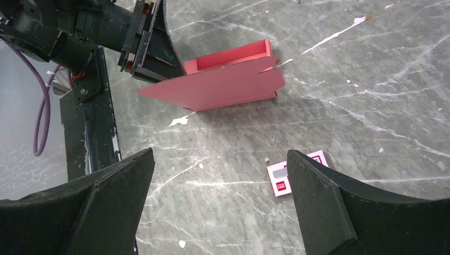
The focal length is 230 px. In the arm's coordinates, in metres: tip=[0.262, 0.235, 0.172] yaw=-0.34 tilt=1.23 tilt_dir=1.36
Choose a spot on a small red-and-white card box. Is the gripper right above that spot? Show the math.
Small red-and-white card box: at (277, 170)
Spot straight below the gripper: (269, 180)
Gap right in the picture ≈ 0.012 m
Gap up in the picture ≈ 0.011 m
Picture right, in the arm's axes = (cos(yaw), sin(yaw)) = (cos(-0.34), sin(-0.34)) = (0.943, -0.333)
Picture up, in the arm's axes = (-sin(yaw), cos(yaw)) = (0.333, 0.943)
Move = gap right × picture right + gap up × picture up = 0.012 × (0.943, -0.333) + 0.011 × (0.333, 0.943) = (0.015, 0.006) m
Target = tip + move = (0.262, 0.235) + (0.015, 0.006) = (0.277, 0.241) m
Length of the move = √(0.015² + 0.006²) = 0.016 m
Lined up (within 0.02 m)? 0.016 < 0.02, so yes
